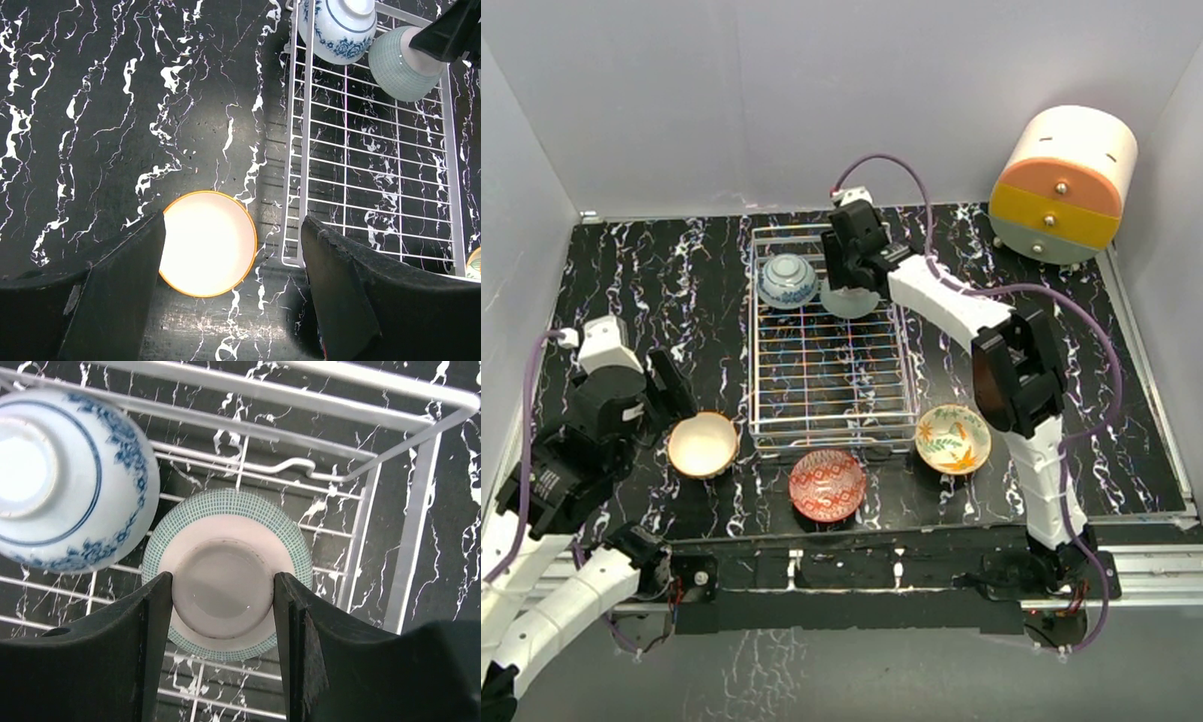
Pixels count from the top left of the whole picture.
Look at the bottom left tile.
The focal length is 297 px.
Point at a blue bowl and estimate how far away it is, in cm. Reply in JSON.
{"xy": [64, 489], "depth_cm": 14.6}
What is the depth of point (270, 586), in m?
0.144
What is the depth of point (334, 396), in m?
0.242
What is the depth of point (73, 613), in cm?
24.6
